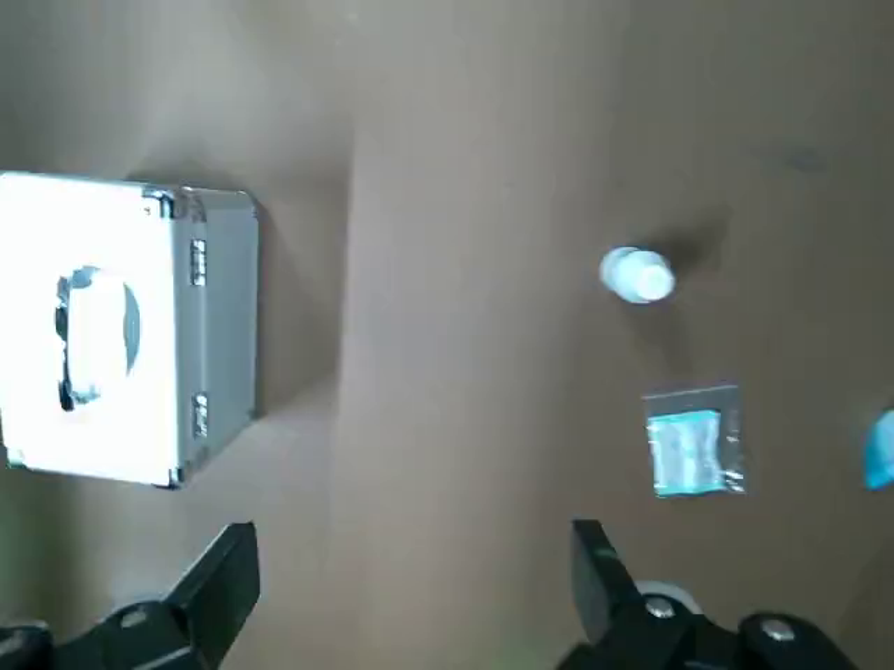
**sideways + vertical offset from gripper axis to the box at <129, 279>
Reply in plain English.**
Correction is 24.1 cm left and 6.8 cm up.

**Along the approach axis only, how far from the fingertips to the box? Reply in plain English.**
27.1 cm in the pointing direction.

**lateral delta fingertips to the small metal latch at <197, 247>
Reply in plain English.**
Close to 19.8 cm left.

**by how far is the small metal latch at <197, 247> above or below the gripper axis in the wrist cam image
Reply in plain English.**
Should be 9.4 cm up.

